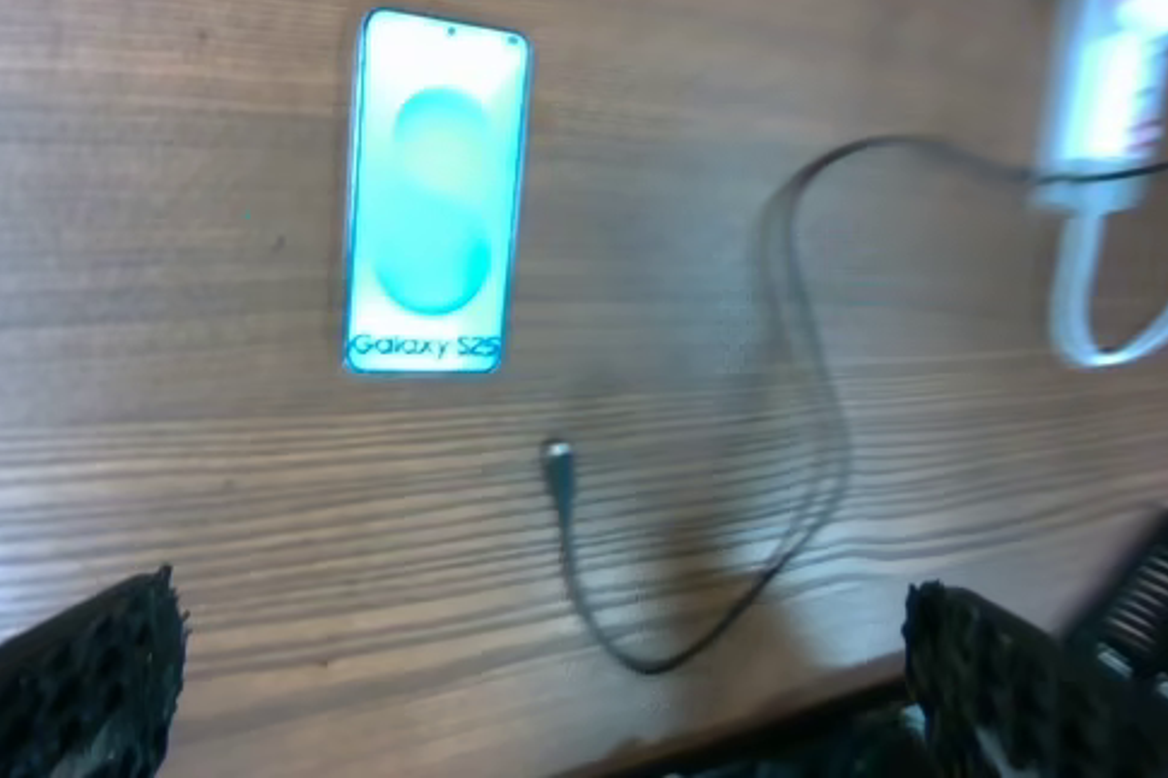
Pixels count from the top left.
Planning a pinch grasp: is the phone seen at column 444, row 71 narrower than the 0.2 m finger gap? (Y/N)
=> Y.
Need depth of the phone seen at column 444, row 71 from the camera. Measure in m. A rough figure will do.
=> About 0.32 m from the camera.
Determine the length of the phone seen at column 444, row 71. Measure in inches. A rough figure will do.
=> Best guess, 6 in.
